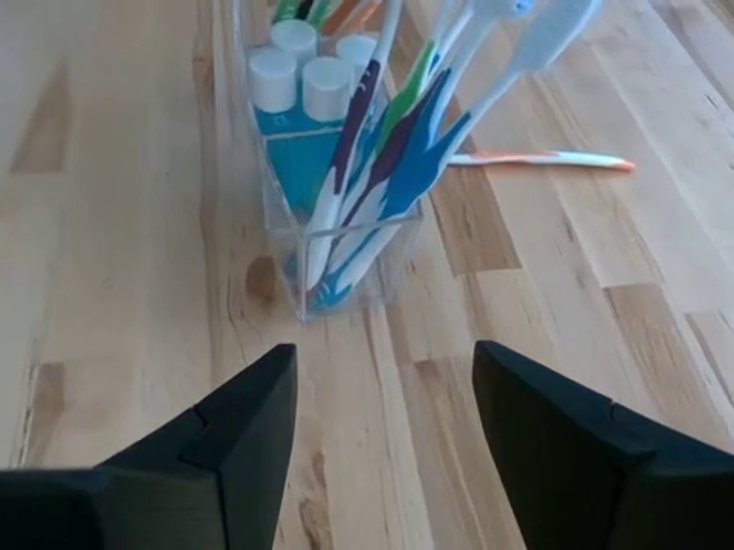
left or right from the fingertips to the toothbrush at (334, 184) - left
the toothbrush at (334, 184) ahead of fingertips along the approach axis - 13 centimetres
